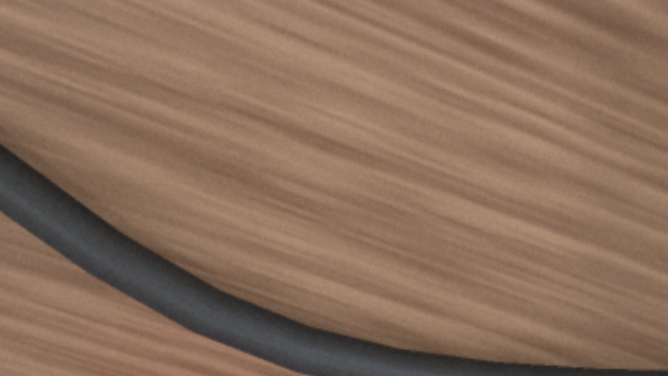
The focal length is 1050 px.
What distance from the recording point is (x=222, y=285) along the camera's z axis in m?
0.112

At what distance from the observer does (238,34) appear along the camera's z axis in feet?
0.317

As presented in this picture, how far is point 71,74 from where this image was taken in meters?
0.097

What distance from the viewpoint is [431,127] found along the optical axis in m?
0.104

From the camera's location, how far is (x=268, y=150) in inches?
4.08

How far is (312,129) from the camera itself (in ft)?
0.337

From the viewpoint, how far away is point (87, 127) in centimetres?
10.0
